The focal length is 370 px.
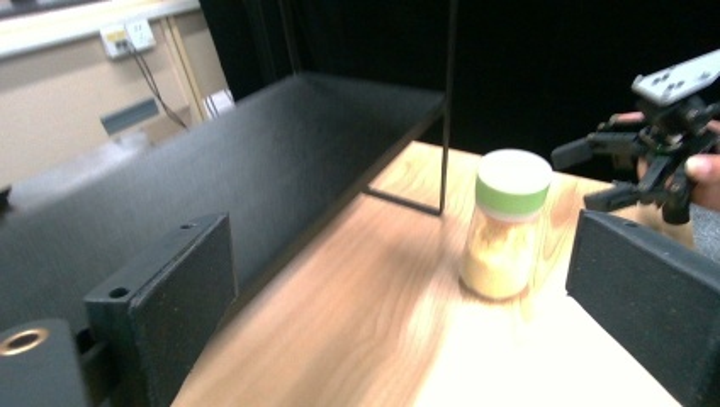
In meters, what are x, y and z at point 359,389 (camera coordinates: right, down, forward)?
(-0.001, 0.145, 0.288)

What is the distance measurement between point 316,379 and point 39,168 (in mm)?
1288

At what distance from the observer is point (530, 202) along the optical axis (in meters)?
0.274

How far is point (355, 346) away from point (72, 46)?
1.291 meters

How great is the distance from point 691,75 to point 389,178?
32.0cm

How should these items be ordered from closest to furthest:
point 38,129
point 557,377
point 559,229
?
point 557,377
point 559,229
point 38,129

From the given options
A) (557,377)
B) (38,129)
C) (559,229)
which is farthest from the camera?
(38,129)

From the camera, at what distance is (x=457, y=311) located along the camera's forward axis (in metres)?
0.336

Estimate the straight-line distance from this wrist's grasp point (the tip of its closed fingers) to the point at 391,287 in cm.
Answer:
26.2

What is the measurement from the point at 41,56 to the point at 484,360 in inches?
53.52

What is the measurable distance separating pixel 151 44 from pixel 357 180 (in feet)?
4.358

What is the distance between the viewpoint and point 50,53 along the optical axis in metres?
1.051

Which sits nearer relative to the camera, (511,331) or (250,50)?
(511,331)

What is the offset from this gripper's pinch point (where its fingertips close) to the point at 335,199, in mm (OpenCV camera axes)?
(-25, -11, 123)

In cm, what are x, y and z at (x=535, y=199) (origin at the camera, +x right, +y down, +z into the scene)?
(13.1, -0.4, 27.4)

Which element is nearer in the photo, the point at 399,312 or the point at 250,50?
the point at 399,312

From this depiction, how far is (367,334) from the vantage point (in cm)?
32.3

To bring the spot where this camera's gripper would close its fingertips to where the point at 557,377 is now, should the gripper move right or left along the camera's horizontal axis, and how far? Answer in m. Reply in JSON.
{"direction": "right", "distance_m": 0.143}

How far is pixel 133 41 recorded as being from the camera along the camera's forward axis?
1.193 meters

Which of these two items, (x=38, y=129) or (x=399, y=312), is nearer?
(x=399, y=312)

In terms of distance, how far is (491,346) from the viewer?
307mm

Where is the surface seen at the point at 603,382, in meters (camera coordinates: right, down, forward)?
(0.184, 0.135, 0.277)

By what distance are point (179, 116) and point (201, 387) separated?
1.373m

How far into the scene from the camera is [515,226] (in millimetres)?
292

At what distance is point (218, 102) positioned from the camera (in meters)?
1.558

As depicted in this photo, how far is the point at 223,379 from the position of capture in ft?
0.996

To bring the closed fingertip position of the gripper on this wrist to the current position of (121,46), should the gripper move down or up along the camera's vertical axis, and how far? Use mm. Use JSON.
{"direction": "up", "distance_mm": 513}
